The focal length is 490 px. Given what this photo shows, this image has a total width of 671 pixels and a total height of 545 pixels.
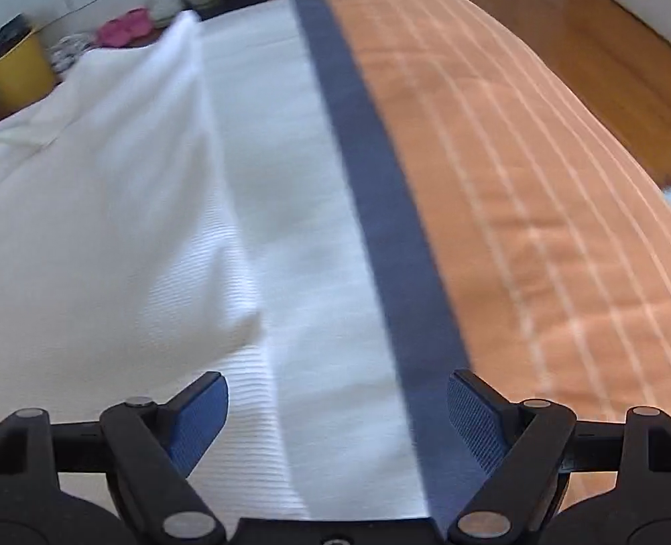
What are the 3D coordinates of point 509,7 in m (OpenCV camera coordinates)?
(0.509, -0.778, 1.262)

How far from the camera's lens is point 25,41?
1126mm

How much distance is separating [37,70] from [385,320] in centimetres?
147.1

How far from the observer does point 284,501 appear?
0.597 feet

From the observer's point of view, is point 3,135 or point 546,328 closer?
point 546,328

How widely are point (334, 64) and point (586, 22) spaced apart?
123.2 centimetres

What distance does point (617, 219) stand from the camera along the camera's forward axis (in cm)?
25.3

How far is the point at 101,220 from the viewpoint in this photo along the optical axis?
296 millimetres

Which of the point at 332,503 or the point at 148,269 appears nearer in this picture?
the point at 332,503

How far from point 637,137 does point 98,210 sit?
3.349 feet

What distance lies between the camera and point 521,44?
14.49 inches

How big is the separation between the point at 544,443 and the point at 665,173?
99.9 cm

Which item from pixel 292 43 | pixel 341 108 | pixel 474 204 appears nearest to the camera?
pixel 474 204

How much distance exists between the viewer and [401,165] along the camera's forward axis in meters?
0.282

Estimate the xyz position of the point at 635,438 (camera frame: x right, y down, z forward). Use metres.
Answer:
(0.053, 0.030, 0.074)

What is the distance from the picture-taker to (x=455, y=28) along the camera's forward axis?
1.220ft

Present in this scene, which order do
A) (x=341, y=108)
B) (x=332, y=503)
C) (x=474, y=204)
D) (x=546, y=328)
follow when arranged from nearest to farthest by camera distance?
(x=332, y=503), (x=546, y=328), (x=474, y=204), (x=341, y=108)

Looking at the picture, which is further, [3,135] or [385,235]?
[3,135]

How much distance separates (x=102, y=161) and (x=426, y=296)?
253 millimetres

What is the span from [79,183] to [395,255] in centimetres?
23.5

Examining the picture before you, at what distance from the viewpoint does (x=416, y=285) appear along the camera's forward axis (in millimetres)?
238

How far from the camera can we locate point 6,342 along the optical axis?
25.2 centimetres

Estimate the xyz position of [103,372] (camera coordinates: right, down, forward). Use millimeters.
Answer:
(-114, 49, 226)
